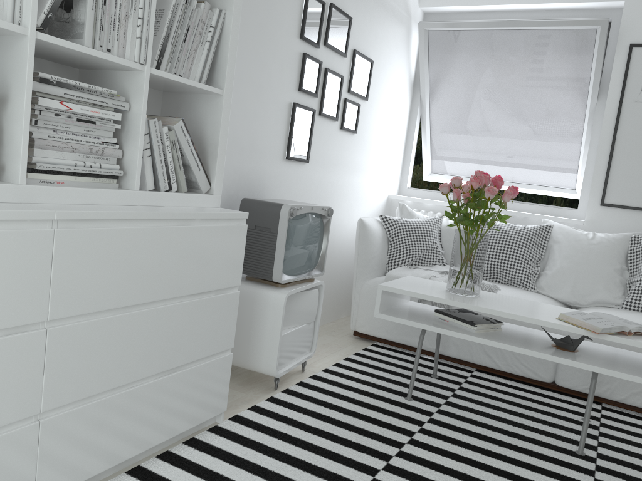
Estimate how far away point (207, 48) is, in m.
1.975
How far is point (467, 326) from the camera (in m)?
2.667
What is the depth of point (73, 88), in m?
1.603
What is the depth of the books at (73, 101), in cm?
160.4
